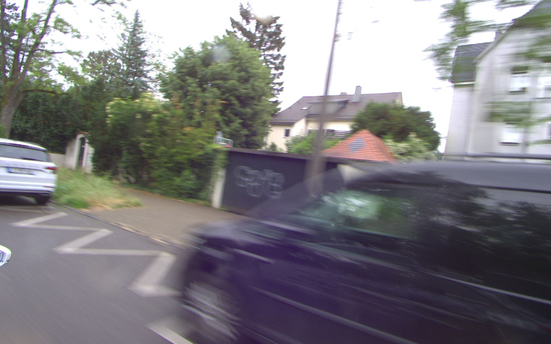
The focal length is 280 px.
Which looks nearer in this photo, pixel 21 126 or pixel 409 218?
pixel 409 218

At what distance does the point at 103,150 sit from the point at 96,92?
6277 mm

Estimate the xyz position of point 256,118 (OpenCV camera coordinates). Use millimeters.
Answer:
(-1541, -4411, 21310)

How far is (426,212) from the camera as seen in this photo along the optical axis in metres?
1.78

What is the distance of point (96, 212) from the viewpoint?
760 cm

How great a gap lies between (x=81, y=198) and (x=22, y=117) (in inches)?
619

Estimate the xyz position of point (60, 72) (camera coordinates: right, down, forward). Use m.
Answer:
(-11.49, -5.48, 15.02)

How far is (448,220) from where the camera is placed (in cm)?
168

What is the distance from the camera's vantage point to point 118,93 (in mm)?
20329

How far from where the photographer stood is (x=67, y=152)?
19193 millimetres

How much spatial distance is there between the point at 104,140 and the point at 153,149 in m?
3.73

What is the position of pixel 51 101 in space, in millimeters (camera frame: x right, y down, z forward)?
(-14242, -4780, 17883)

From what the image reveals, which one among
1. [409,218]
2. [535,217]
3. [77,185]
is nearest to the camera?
[535,217]

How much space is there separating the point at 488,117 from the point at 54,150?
2326cm

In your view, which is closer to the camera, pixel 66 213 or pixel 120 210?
pixel 66 213

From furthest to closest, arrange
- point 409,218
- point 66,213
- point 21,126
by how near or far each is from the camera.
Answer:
point 21,126, point 66,213, point 409,218

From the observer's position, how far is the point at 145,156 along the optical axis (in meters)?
12.7

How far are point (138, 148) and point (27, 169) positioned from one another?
6376 millimetres

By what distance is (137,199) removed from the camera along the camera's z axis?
31.3ft

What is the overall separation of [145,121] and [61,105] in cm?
953

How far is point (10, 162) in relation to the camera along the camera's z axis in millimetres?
6225

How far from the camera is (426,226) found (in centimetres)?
172

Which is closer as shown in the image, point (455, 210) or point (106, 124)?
point (455, 210)
